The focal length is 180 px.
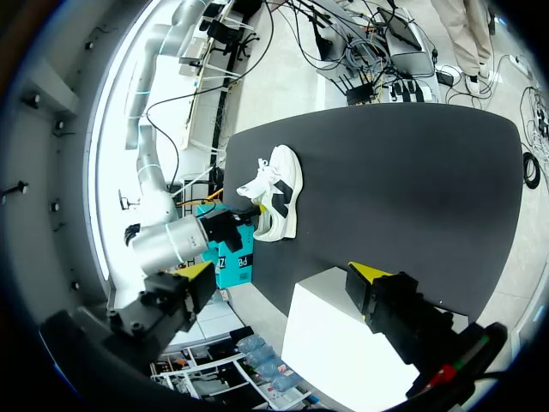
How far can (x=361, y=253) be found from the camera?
1.219ft

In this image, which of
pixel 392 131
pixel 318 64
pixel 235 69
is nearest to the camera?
pixel 392 131

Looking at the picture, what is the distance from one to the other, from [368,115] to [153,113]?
139.32 inches

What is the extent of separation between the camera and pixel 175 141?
9.194 feet

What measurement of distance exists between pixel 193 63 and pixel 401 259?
3.841 m

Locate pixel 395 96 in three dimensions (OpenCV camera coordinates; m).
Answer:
(0.657, -0.590, 0.749)

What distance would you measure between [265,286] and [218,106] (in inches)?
142.61

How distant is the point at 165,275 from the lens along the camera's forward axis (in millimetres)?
75

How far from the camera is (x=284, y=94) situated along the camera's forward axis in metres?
1.786

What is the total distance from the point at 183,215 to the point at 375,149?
3.018m

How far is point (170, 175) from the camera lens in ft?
9.373

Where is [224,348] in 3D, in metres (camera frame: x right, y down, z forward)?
(-0.957, 2.530, 2.170)

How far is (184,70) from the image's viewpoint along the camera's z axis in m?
2.482

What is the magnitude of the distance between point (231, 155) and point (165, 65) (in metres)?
3.463

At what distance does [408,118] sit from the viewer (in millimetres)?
271

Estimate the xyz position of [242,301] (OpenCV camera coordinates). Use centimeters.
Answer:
(-65.0, 172.4, 266.3)

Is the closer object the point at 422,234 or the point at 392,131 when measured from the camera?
the point at 422,234

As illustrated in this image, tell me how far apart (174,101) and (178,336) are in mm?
4201

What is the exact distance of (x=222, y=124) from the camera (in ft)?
10.586

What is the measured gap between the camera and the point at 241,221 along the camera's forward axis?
43.6cm

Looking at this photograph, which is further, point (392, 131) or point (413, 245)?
point (392, 131)

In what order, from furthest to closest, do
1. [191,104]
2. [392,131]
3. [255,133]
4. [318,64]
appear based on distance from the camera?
[191,104]
[318,64]
[255,133]
[392,131]

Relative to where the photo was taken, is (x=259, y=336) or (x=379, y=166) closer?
(x=379, y=166)
